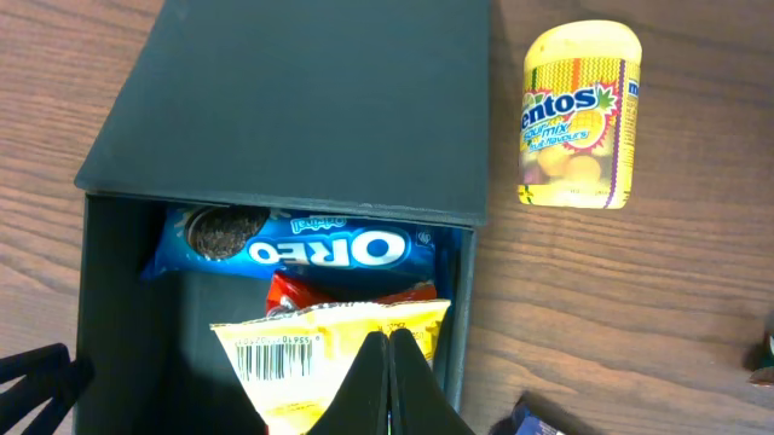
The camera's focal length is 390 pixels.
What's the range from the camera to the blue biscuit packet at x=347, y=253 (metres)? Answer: 0.220 m
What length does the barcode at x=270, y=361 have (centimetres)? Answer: 4.0 cm
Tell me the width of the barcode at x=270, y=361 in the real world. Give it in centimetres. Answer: 1.6 cm
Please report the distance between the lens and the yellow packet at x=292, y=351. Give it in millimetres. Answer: 182 mm
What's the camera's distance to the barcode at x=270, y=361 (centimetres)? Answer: 18.3 cm
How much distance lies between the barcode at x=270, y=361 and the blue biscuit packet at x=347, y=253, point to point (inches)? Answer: 2.7 in
